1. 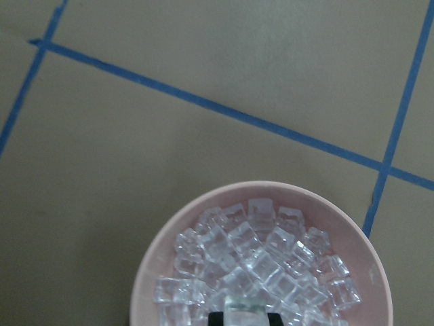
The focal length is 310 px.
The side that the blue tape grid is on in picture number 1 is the left.
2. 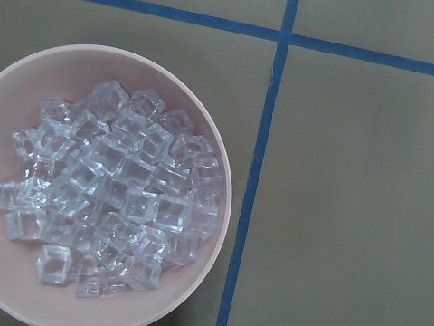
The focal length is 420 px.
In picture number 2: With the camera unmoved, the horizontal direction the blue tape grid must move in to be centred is left.
